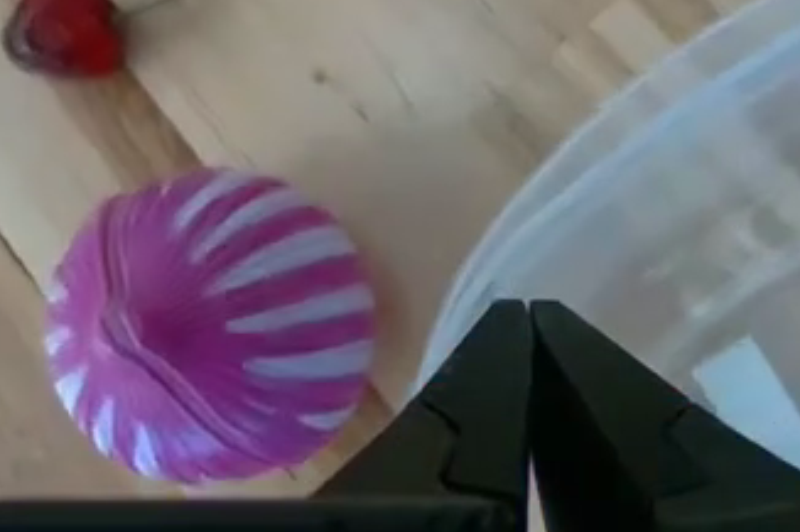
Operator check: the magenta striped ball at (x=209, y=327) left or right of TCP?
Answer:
Left
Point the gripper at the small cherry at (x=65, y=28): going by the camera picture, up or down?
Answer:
Up
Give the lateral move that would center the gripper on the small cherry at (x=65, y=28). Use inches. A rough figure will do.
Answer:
4 in left
